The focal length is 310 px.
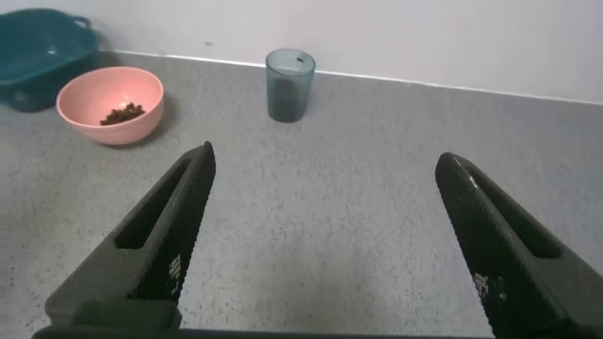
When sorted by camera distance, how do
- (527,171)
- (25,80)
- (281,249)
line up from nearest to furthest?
(281,249), (25,80), (527,171)

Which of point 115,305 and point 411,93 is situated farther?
point 411,93

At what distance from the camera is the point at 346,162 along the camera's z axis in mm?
531

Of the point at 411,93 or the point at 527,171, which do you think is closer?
the point at 527,171

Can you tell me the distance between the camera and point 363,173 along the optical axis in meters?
0.520

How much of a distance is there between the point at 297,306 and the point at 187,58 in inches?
22.40

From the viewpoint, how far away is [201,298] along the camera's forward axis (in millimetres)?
365

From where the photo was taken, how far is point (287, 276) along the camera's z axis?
0.395 meters

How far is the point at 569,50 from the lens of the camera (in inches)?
25.63

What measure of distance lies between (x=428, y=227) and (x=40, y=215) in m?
0.549

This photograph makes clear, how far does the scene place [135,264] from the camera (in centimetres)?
7.1

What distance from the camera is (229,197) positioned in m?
0.460

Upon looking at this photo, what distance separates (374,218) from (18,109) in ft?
2.020

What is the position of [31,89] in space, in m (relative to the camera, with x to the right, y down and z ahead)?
(-0.425, -0.132, 0.481)

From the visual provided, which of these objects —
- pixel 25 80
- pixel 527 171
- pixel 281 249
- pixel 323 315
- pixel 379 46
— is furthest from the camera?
pixel 379 46

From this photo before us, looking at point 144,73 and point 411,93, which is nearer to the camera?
point 144,73

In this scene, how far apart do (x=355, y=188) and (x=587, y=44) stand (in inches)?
24.22

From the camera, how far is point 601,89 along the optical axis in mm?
722

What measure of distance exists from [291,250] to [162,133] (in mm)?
305

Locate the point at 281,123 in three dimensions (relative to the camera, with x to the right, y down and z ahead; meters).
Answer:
(-0.034, -0.092, 0.574)

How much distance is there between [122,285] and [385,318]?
37.4 cm

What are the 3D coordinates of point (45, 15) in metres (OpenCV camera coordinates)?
(-0.481, -0.299, 0.575)

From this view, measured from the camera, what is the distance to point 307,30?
24.70 inches
